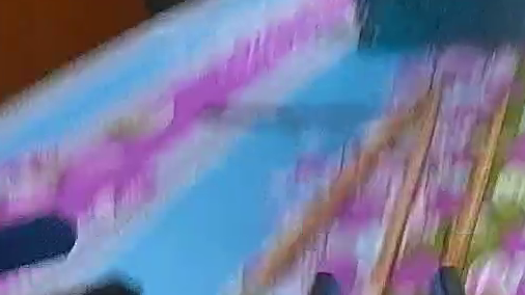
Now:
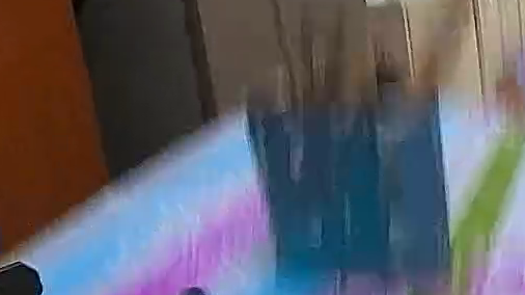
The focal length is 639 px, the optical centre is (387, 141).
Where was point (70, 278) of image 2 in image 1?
[123, 80]
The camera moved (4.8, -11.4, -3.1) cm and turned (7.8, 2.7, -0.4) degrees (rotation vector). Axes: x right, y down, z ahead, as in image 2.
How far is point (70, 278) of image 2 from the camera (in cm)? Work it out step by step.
Match in image 1: (123, 80)
Lens distortion: too large to triangulate
Depth ≈ 53.9 cm
